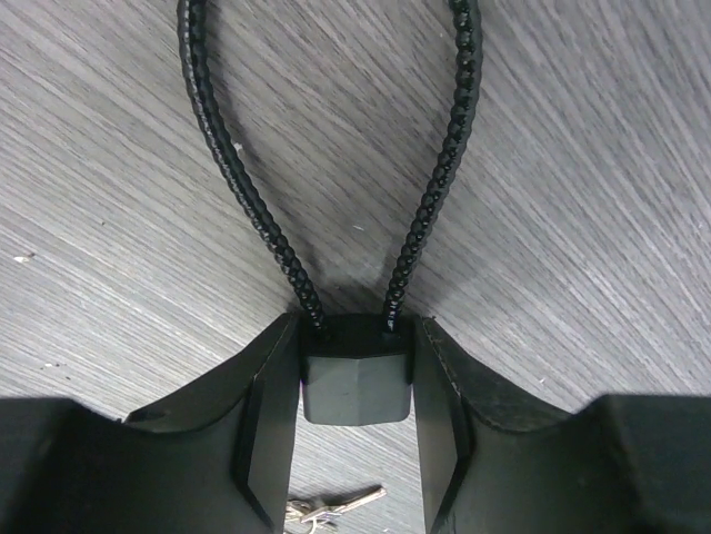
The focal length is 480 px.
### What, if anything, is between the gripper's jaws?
The gripper is holding a dark, blocky piece with a black, ridged cord coming out of it.

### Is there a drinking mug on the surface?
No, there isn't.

### Does the gap between the lens and the black lock seen at (358, 387) exceed 270 millimetres?
No

### How far is the point at (576, 132) from me, looking through this camera? Write numbers in words.
One hundred thirteen millimetres

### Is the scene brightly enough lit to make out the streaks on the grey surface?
Yes, it's well lit.

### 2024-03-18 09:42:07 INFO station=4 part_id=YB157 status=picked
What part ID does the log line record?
The log line records part ID YB157.

